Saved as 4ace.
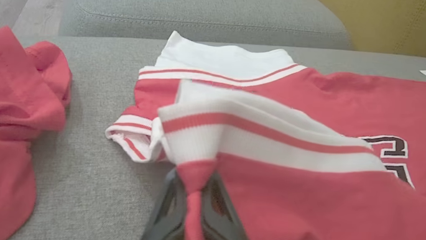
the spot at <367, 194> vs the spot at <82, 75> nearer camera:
The spot at <367, 194>
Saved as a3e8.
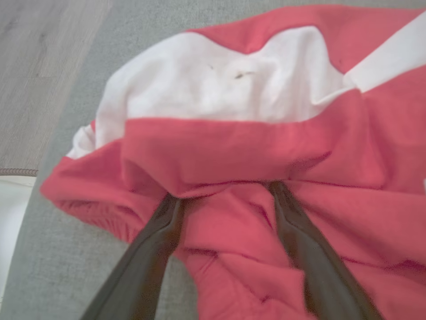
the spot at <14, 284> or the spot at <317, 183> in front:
The spot at <317, 183>
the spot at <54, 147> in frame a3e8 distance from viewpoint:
14 cm
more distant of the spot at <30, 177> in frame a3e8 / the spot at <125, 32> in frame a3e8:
The spot at <30, 177> in frame a3e8
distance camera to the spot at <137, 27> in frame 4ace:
50 cm
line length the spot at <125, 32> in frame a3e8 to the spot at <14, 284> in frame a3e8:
17 cm
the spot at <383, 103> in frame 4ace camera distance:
29 cm
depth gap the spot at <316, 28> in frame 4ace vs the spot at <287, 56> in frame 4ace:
29 cm
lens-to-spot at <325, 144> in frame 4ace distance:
14 cm
